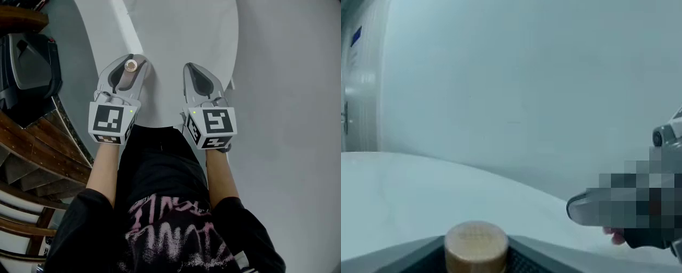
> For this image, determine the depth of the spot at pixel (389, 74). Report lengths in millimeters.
716
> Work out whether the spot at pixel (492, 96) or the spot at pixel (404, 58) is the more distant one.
spot at pixel (404, 58)
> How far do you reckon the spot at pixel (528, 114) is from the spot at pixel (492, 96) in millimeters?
126
